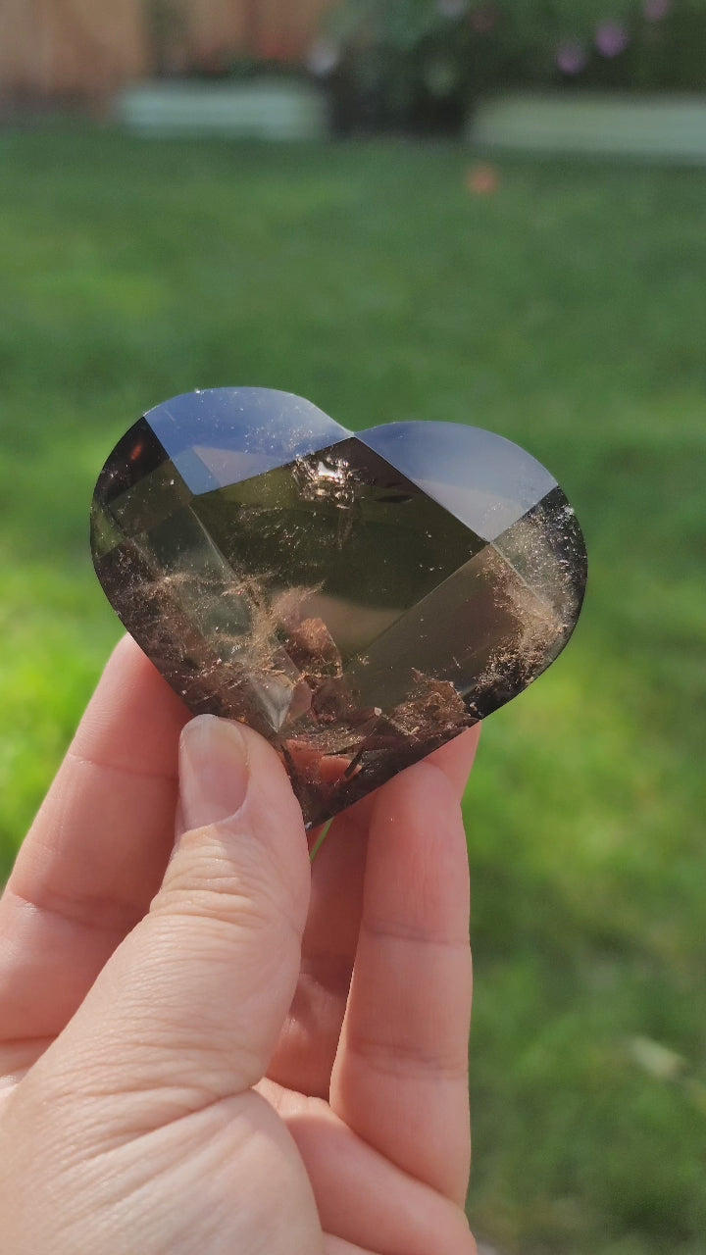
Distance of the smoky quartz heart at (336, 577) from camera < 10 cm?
No.
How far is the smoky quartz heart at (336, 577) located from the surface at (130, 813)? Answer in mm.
About 53 mm apart.
